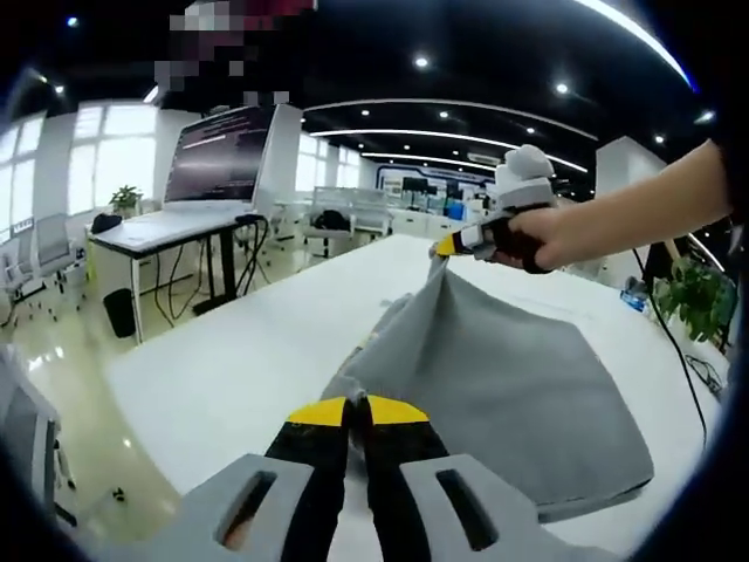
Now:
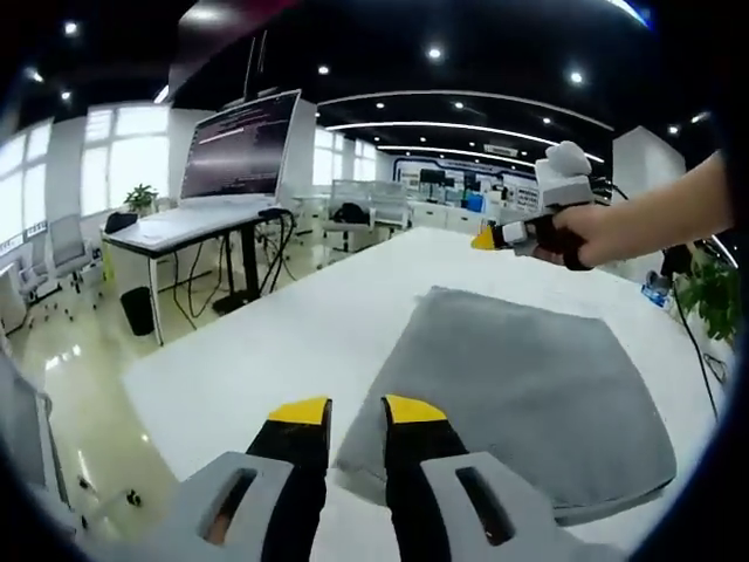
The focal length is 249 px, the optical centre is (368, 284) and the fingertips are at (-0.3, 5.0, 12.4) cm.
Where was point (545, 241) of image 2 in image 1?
[503, 245]
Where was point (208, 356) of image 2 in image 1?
[185, 351]
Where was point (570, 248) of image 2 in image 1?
[528, 252]
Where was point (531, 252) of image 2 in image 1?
[491, 256]
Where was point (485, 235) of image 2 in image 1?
[446, 240]
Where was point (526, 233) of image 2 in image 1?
[482, 236]
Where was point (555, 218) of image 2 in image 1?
[511, 221]
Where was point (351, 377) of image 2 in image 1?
[317, 375]
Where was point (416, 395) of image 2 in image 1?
[393, 395]
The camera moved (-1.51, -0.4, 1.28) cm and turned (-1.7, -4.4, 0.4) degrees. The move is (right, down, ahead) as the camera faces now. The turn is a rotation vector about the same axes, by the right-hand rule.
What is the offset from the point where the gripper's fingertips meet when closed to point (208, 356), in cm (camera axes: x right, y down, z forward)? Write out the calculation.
Same point in image 1: (185, 351)
Lens distortion: too large to triangulate
Depth ≈ 21.7 cm
Right of the camera ≈ -16.9 cm
Down from the camera ≈ 7.6 cm
From the fingertips = (right, down, depth) − fingertips = (-16.9, 7.6, 21.7) − (-0.3, 5.0, 12.4) = (-16.6, 2.6, 9.3) cm
Between the fingers? no
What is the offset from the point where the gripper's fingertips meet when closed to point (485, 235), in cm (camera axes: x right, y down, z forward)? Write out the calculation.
Same point in image 1: (446, 240)
Lens distortion: too large to triangulate
Depth ≈ 30.2 cm
Right of the camera ≈ 15.6 cm
Down from the camera ≈ -6.5 cm
From the fingertips = (right, down, depth) − fingertips = (15.6, -6.5, 30.2) − (-0.3, 5.0, 12.4) = (15.9, -11.5, 17.8) cm
Between the fingers? no
